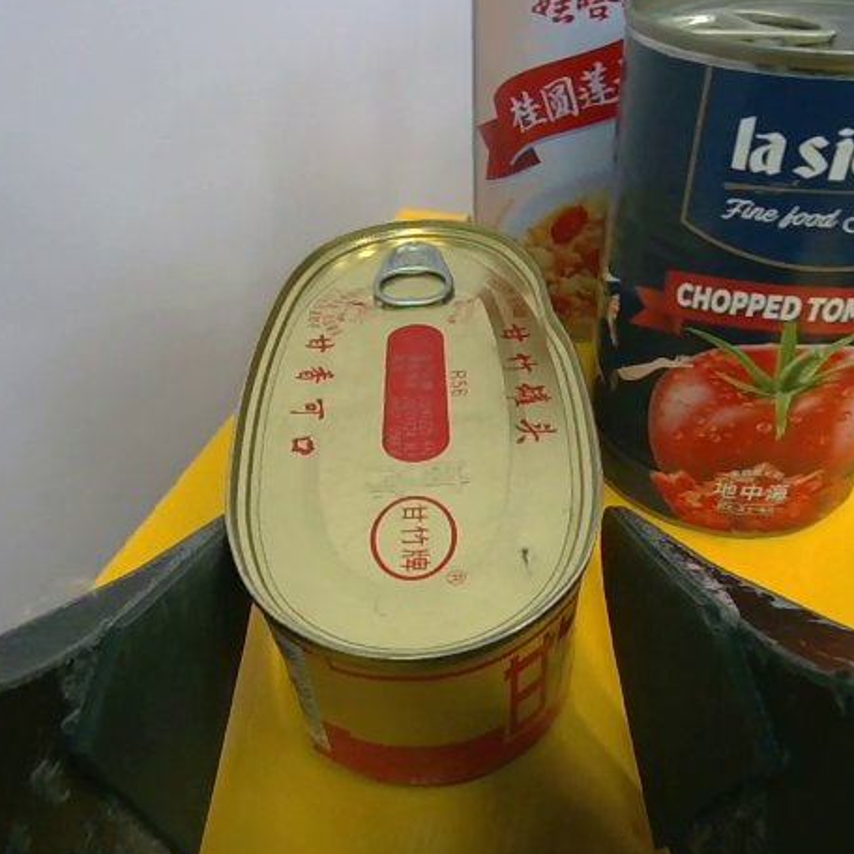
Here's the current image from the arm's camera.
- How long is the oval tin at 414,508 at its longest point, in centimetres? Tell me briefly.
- close to 11.3 centimeters
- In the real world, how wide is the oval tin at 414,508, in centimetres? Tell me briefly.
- Probably around 5.8 centimeters.
